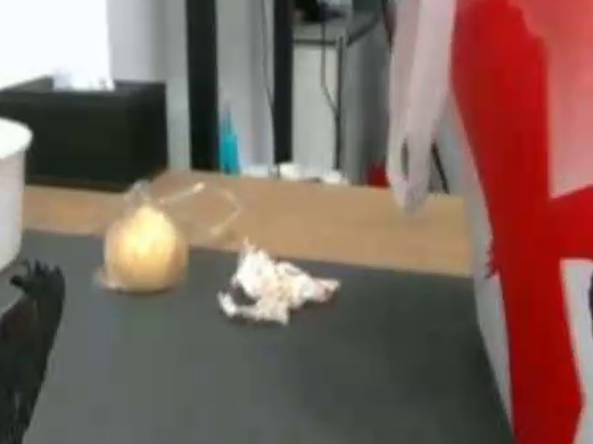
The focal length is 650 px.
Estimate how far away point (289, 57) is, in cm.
156.7
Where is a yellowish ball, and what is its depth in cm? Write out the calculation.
Location: (145, 247)
Edge pixels: (105, 248), (187, 248)
Apparent size = 187 - 105 = 82 px
Physical size ≈ 7.6 cm
Distance from the camera = focal length · physical size / apparent size = 650 · 7.6 / 82 = 60.2 cm
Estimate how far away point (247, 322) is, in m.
0.553
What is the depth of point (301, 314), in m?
0.566
